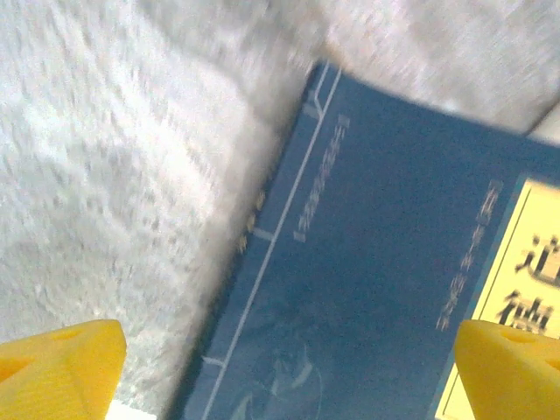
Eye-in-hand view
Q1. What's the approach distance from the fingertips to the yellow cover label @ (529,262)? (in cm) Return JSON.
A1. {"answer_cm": 3.3}

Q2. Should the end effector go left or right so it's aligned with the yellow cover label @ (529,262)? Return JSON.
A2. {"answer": "right"}

